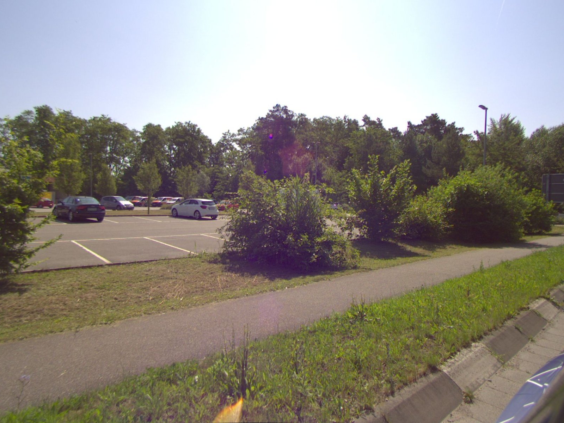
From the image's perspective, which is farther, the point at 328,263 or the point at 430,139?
the point at 430,139

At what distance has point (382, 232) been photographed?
14.9m

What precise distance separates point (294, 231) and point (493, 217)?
13.3 m

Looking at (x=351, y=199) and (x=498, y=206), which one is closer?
(x=351, y=199)

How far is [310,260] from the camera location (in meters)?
10.0

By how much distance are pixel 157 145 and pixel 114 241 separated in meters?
70.1

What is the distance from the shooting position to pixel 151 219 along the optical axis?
22.9 metres

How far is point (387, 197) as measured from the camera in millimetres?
14734

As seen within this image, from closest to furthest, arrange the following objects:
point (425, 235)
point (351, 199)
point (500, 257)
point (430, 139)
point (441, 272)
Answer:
1. point (441, 272)
2. point (500, 257)
3. point (351, 199)
4. point (425, 235)
5. point (430, 139)

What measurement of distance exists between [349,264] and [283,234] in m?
2.23

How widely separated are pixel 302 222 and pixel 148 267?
4.58 metres

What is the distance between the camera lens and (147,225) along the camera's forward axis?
18941mm

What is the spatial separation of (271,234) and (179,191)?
97.2 feet

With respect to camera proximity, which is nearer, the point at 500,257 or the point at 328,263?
the point at 328,263

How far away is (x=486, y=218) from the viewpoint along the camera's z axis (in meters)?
19.3

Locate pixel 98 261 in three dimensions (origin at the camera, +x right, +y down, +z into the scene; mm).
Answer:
(-4857, 1261, 8936)

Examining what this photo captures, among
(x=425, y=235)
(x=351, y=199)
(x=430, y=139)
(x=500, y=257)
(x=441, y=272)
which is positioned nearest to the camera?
(x=441, y=272)

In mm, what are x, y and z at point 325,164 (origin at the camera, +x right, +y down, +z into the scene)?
(7910, -8483, 65780)

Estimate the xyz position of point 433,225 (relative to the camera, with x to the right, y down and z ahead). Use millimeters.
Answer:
(7102, 614, 17095)

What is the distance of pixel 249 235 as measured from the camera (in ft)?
34.6

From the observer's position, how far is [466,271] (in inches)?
366

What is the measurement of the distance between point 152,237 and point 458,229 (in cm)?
1537

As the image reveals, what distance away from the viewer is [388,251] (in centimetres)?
1370
